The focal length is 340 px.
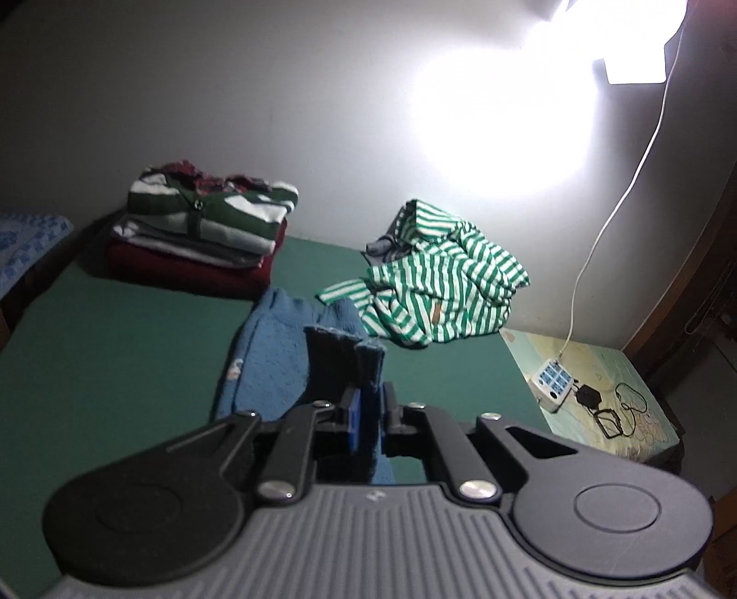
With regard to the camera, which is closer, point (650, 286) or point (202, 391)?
point (202, 391)

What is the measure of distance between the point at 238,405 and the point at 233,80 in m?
0.512

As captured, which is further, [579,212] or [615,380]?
[615,380]

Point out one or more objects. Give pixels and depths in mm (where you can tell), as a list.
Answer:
- crumpled green-and-white striped shirt (441, 286): 582 mm
- blue knit garment (276, 349): 388 mm
- green table (115, 349): 310 mm
- bright lamp (635, 55)
- power strip (552, 382): 730 mm

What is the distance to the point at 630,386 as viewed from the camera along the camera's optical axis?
0.928 meters

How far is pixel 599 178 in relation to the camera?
0.676 meters

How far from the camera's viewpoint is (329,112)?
1.723ft

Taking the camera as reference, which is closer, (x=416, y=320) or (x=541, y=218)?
(x=416, y=320)

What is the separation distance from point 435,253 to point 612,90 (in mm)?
590

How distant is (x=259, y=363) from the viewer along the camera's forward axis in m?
0.356

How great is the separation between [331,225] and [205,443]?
625 mm

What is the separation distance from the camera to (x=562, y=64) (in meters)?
0.494

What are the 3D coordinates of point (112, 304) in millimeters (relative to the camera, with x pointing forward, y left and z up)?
(354, 355, 1)

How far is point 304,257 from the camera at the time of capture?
1.997ft

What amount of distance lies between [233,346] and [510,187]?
0.615 meters

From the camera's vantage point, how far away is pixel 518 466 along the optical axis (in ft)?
0.203

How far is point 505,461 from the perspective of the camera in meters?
0.067

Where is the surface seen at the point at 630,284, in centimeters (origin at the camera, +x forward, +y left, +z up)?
(94.5, -85.9, 7.0)
